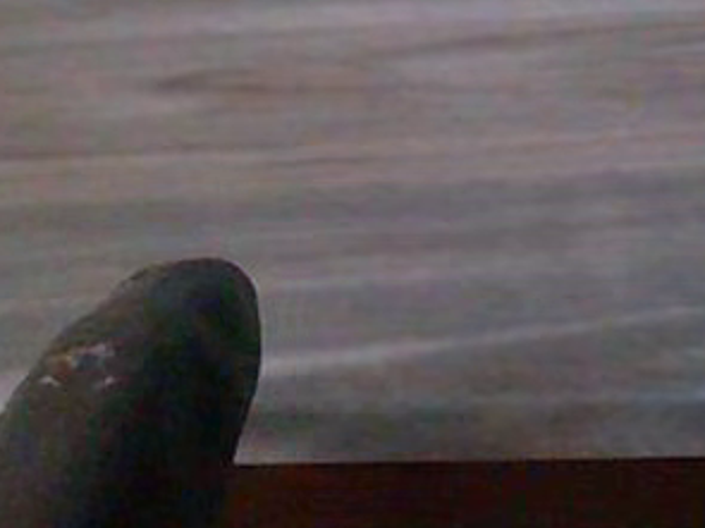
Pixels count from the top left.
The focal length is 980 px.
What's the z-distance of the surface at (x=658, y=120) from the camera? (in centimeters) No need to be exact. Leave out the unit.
24
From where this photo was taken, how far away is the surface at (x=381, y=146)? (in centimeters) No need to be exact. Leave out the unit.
23
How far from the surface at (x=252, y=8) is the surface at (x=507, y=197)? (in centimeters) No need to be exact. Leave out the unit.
13
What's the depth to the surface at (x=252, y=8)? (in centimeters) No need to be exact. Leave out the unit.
30
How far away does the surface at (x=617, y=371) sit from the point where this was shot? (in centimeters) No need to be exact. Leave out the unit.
16
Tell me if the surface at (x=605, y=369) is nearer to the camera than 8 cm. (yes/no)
no
